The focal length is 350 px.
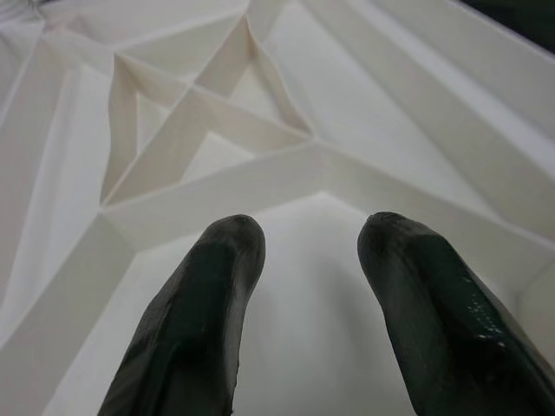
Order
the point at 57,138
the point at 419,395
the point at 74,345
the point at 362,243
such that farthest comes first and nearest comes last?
the point at 57,138, the point at 74,345, the point at 362,243, the point at 419,395

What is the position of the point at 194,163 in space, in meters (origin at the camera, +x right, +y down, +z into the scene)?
(-0.043, -0.022, 0.176)

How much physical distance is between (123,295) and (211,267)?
0.098 m

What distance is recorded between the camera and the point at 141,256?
0.505 feet

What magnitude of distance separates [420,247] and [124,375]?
0.192 ft

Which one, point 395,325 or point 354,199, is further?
point 354,199

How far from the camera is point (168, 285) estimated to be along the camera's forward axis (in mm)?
68

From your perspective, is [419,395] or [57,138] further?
[57,138]

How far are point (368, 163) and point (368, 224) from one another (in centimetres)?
5.0

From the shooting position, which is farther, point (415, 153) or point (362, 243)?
point (415, 153)

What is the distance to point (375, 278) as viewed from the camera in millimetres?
91

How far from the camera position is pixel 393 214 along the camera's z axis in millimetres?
91

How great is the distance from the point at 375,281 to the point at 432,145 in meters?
0.099

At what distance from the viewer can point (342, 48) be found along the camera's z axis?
215mm

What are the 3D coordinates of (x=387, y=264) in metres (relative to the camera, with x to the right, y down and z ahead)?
(0.025, 0.014, 0.083)

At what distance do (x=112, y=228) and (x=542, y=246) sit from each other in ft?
0.507

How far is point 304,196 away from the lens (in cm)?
15.7

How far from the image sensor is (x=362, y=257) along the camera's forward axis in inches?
3.84

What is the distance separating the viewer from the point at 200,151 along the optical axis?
0.588 feet

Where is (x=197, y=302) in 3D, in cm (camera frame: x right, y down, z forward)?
(-1.4, 1.6, 6.0)

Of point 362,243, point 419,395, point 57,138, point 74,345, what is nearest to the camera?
point 419,395

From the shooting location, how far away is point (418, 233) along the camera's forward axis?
75mm
